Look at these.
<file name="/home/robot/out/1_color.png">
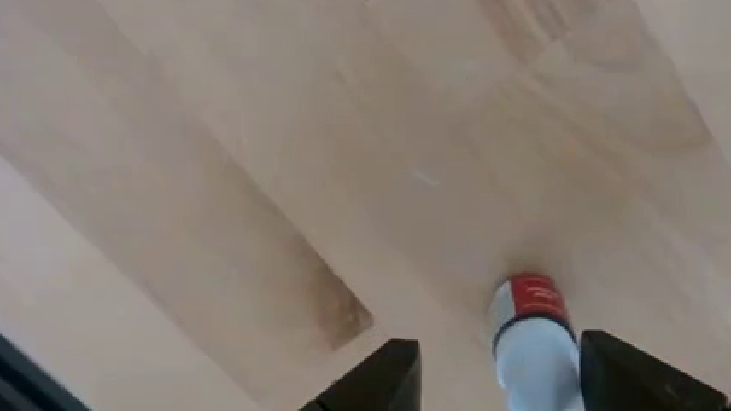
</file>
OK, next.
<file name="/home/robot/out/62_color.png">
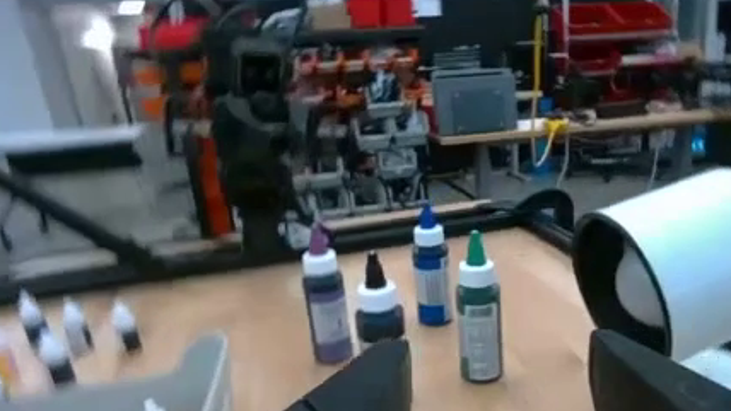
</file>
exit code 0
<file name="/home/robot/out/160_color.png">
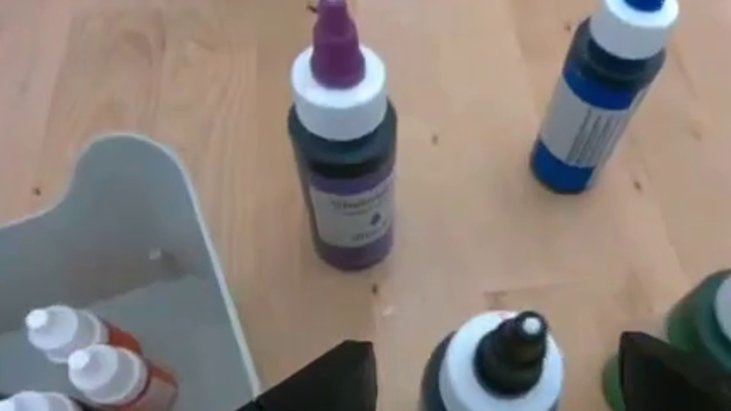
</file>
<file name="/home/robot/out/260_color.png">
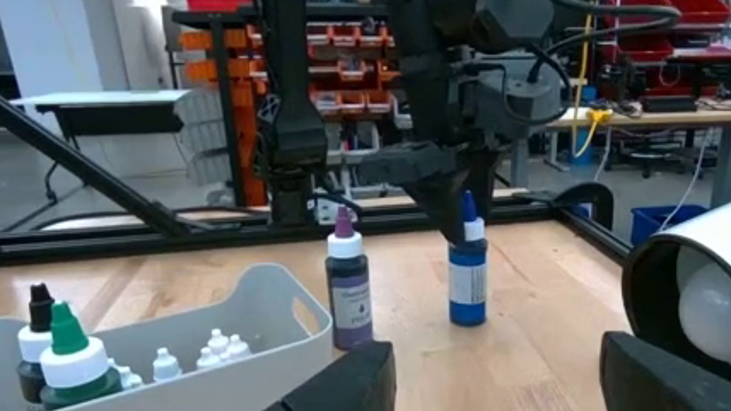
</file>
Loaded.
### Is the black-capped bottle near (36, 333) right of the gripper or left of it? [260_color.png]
left

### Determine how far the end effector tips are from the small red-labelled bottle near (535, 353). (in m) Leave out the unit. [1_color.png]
0.007

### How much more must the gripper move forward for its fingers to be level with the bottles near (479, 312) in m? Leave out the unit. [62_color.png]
0.279

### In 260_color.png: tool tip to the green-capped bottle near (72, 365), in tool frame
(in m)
left 0.194, down 0.088, forward 0.136

